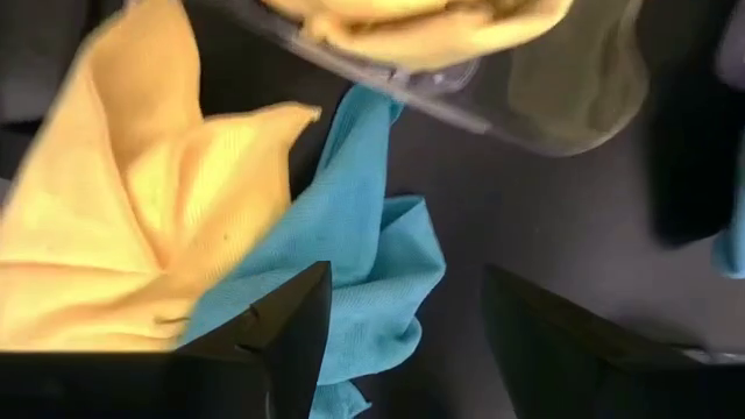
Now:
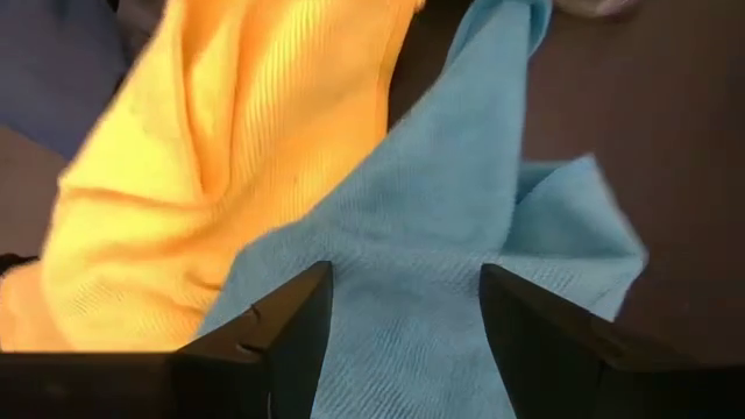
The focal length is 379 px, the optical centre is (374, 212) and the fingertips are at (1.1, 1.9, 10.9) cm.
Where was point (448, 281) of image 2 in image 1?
[346, 304]
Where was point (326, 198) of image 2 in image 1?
[255, 248]
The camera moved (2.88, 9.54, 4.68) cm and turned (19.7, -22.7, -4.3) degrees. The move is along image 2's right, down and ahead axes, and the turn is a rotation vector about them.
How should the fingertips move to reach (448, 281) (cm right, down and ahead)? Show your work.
Match in image 1: (346, 304)
Lens distortion: small
Corrected for the turn = (346, 304) rotated by (-19.7, 22.7, 4.3) degrees = (496, 476)
Disparity in y = 476 - 281 = 195 px
Pixels from centre = 476 - 212 = 264 px
Depth = (focal length · move down - pixels from centre · move ahead) / disparity = (379 · 9.54 - 264 · 4.68) / 195 = (3615.66 - 1235.52) / 195 = 2380.14 / 195 = 12.2 cm
Right of the camera = (x - centre x) · depth / focal length = (448 - 374) · 12.2 / 379 = 2.4 cm
Down from the camera = (y - centre y) · depth / focal length = (281 - 212) · 12.2 / 379 = 2.2 cm
From the fingertips = (right, down, depth) - fingertips = (2.4, 2.2, 12.2) - (1.1, 1.9, 10.9) = (1.3, 0.3, 1.3) cm
Would closing now pinch that exact spot? maybe
